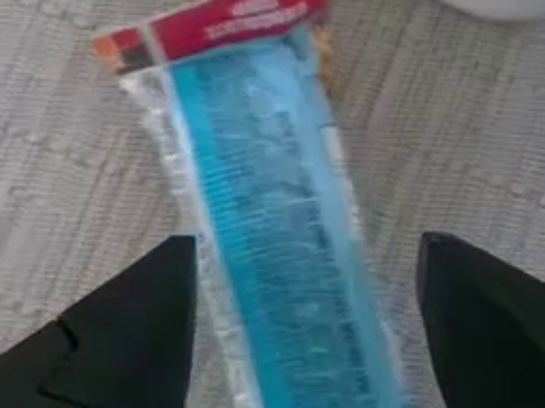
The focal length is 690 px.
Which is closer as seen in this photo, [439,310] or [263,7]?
[439,310]

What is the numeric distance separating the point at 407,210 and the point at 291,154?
0.097 feet

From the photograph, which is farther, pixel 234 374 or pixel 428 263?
pixel 234 374

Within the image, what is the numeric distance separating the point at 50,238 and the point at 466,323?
0.258 ft

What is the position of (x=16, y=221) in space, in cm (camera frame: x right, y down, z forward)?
(-4.9, 0.3, 12.9)

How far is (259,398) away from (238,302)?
0.056ft

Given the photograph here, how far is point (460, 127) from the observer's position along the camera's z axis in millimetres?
139

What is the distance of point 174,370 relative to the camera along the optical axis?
0.301ft

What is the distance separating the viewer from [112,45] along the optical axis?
124 millimetres

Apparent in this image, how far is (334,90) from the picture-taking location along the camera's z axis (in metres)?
0.14

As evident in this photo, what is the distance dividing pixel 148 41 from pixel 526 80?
0.249 feet

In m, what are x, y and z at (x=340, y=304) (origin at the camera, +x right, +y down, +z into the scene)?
(0.011, 0.017, 0.122)

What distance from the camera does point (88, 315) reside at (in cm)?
7.8

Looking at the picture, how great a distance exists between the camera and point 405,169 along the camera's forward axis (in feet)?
0.45

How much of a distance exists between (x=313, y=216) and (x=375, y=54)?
38 mm

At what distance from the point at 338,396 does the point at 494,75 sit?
0.228 ft

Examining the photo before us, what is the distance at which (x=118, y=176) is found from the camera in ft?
0.43

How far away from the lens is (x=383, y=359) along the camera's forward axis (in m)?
0.12

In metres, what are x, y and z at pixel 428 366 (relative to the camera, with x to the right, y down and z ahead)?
(0.029, 0.031, 0.138)

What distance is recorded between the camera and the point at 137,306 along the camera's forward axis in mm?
80
